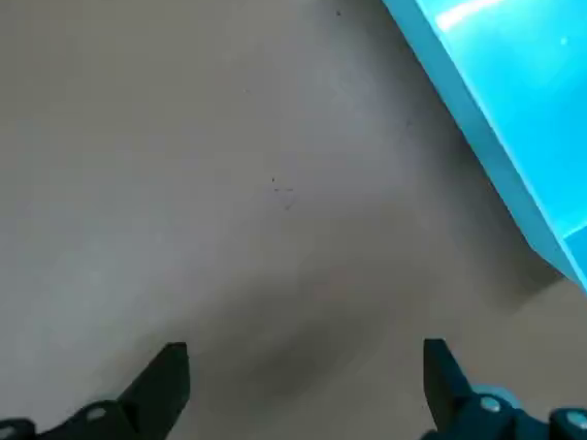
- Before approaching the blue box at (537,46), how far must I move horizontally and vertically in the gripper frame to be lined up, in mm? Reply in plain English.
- The in-plane displacement from the gripper axis to the blue box at (537,46) amounts to 184 mm right and 166 mm up.
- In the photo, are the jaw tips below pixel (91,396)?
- No.
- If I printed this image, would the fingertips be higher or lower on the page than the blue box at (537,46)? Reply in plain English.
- In the image, the fingertips appear lower than the blue box at (537,46).
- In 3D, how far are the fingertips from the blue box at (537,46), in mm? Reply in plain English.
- The straight-line distance between the gripper tips and the blue box at (537,46) is 321 mm.
